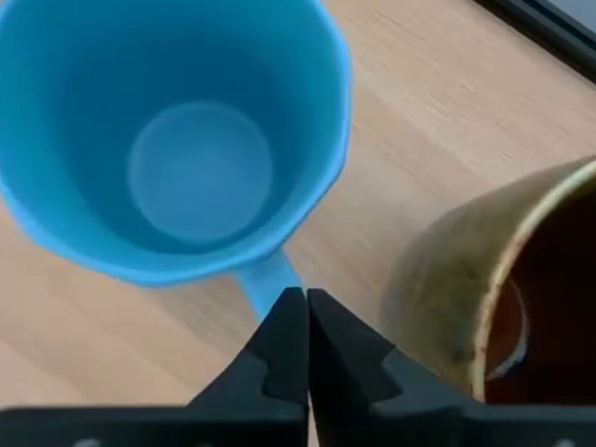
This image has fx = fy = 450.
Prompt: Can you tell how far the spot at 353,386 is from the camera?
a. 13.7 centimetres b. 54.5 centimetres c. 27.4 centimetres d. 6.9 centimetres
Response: d.

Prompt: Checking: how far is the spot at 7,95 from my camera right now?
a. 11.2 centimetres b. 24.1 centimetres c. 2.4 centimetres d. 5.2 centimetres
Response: a.

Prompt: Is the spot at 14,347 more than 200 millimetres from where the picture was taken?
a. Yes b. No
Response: a.

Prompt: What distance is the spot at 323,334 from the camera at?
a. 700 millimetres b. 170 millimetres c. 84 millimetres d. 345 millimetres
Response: c.

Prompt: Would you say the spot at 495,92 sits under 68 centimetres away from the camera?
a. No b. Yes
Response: b.

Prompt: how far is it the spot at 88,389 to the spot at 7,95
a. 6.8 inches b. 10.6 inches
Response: b.

